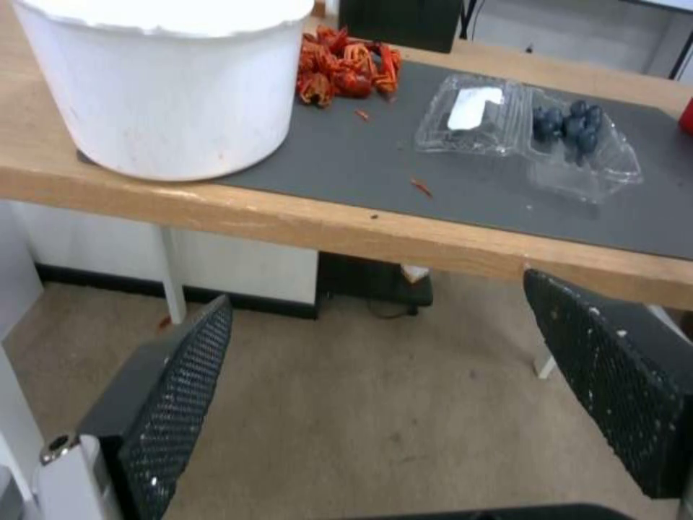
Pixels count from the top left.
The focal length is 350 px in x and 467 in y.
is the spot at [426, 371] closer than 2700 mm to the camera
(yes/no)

Yes

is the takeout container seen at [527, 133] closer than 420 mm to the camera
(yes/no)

Yes

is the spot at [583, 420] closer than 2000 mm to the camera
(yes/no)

Yes

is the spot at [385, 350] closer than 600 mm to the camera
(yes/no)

No

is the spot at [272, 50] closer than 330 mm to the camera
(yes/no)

Yes

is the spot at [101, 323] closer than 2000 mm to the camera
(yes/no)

Yes

